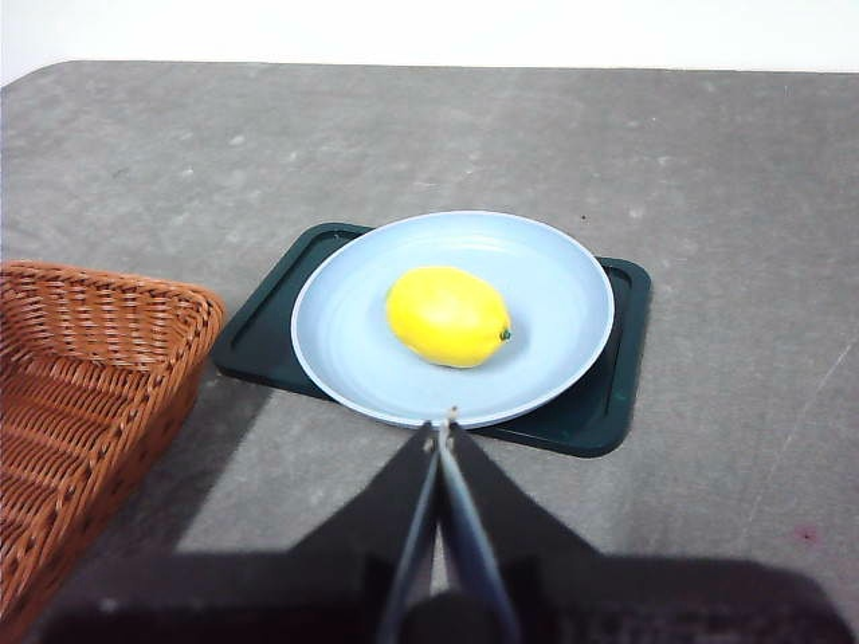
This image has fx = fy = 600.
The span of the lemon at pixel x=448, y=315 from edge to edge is 6.9 cm.
